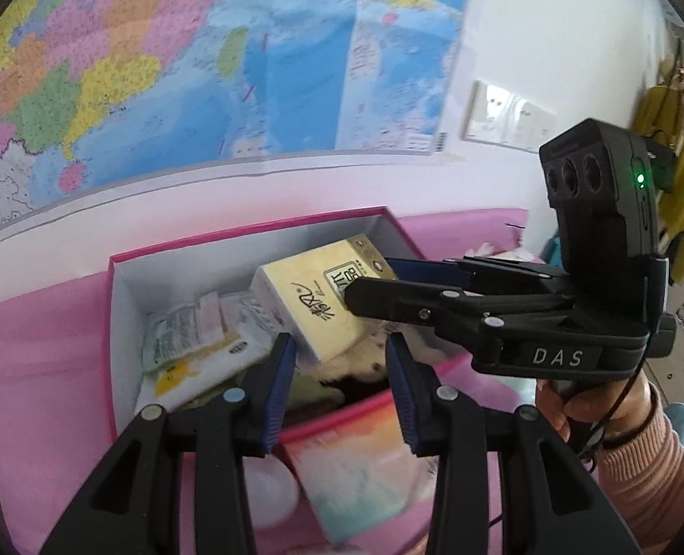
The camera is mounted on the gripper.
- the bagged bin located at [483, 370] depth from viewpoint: No bagged bin in view.
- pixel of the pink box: [121, 331]
